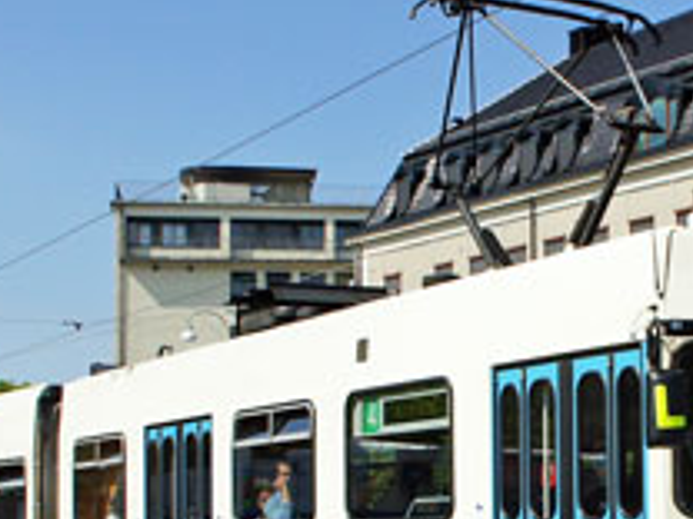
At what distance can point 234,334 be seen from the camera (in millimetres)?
14516

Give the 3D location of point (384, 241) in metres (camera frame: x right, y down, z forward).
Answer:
(1.18, -0.56, 60.37)

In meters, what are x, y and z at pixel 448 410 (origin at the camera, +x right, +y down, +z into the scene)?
(0.55, 0.82, 10.75)

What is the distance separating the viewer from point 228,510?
13.7 meters

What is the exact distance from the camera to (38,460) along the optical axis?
18.0 meters

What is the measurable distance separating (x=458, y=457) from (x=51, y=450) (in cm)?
790

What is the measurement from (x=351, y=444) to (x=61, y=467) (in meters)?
5.93

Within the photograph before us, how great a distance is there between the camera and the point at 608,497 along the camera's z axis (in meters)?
9.26

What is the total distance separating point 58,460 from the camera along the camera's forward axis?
1750 centimetres

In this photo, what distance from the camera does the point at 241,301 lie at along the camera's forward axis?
15.2 m

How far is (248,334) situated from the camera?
14186 millimetres

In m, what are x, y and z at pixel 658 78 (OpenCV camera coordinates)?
(7.80, -4.58, 49.31)

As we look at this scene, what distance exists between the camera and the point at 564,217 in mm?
50443

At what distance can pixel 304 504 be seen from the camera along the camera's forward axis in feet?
40.7
